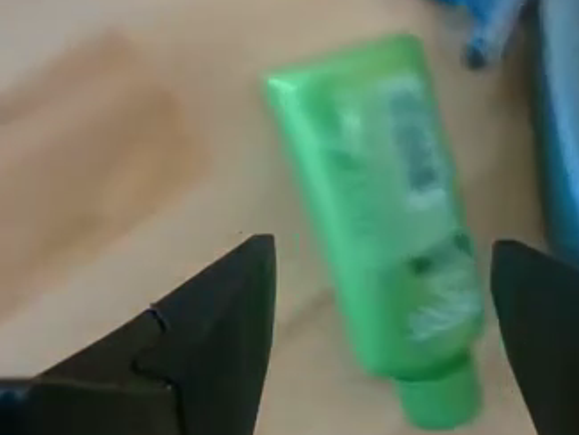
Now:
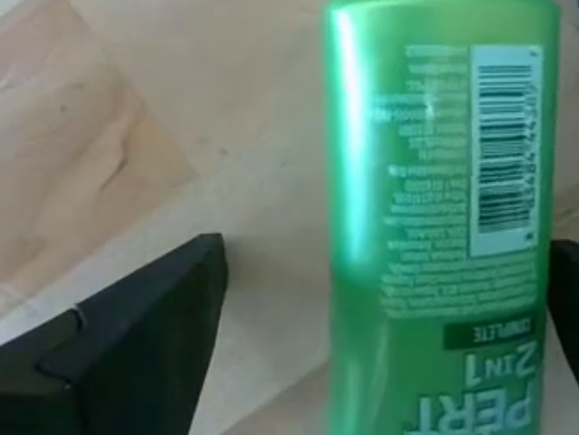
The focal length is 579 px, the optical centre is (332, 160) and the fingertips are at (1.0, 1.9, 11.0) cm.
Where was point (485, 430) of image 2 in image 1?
[453, 320]
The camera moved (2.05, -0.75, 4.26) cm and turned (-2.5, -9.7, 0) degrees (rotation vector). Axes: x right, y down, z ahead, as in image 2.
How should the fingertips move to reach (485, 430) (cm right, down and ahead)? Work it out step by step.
Match in image 1: (453, 320)
Lens distortion: small
With the camera's turn undone = (453, 320) rotated by (2.5, 9.7, 0) degrees = (558, 301)
Disparity in y = 301 − 430 = -129 px
Pixels from centre = 301 − 160 = 141 px
Depth = (focal length × move down − pixels from centre × move ahead) / disparity = (579 × (-0.75) − 141 × 4.26) / (-129) = (-434.25 − 600.66) / (-129) = -1034.91 / (-129) = 8.0 cm
Right of the camera = (x − centre x) × depth / focal length = (485 − 332) × 8.0 / 579 = 2.1 cm
Down from the camera = (y − centre y) × depth / focal length = (430 − 160) × 8.0 / 579 = 3.7 cm
Offset = (right, down, depth) − fingertips = (2.1, 3.7, 8.0) − (1.0, 1.9, 11.0) = (1.1, 1.8, -3.0) cm
Is that point where the fingertips would close? maybe
